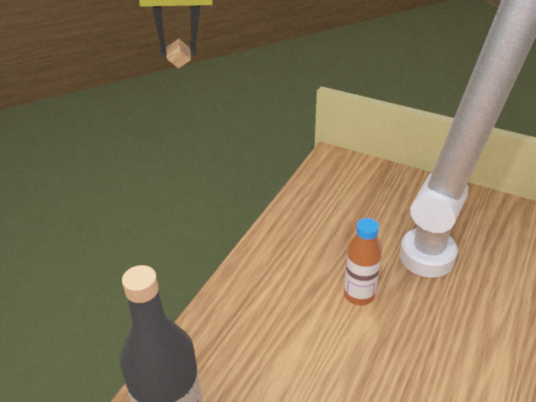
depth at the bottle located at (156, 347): 55.9 cm
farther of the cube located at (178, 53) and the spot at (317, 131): the spot at (317, 131)
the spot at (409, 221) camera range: 102.1 cm
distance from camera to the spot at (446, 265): 90.3 cm
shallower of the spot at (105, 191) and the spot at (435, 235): the spot at (435, 235)
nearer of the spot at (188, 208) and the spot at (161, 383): the spot at (161, 383)
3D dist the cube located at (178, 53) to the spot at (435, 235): 49.6 cm
